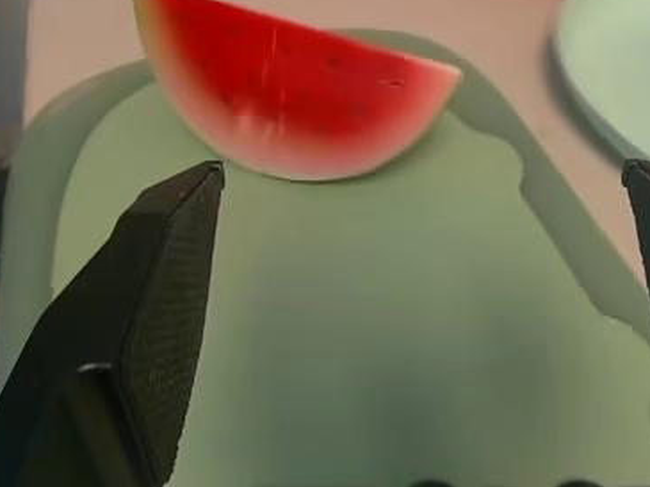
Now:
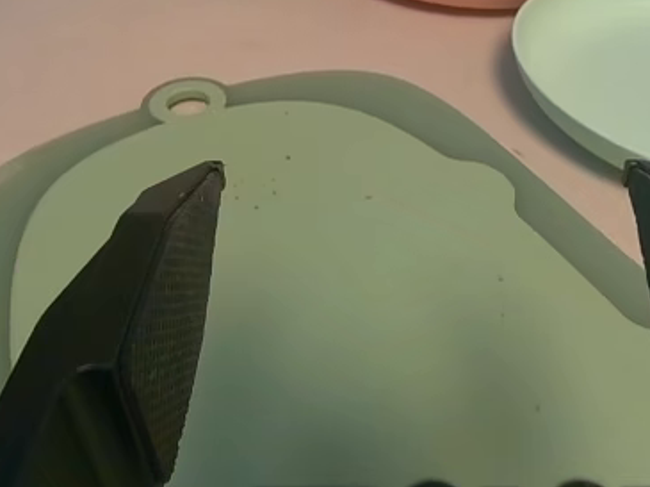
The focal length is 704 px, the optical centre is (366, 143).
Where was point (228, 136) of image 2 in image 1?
hidden
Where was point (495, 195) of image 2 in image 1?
[500, 172]
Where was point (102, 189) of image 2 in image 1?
[147, 117]
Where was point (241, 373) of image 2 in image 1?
[227, 295]
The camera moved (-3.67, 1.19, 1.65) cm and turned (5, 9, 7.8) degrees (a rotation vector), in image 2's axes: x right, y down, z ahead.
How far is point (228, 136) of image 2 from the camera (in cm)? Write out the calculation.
Same point in image 1: hidden, so can't triangulate
Depth: about 27.7 cm
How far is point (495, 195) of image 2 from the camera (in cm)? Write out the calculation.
Same point in image 1: (500, 172)
Lens distortion: small
Without the rotation = (500, 172) rotated by (-5, -9, -7.8) degrees = (395, 222)
Disparity in x = 395 - 495 = -100 px
Pixels from centre = 395 - 366 = 29 px
Depth = (focal length * move right - pixels from centre * move ahead) / disparity = (704 * (-3.67) - 29 * 1.65) / (-100) = (-2583.68 - 47.85) / (-100) = -2631.53 / (-100) = 26.3 cm
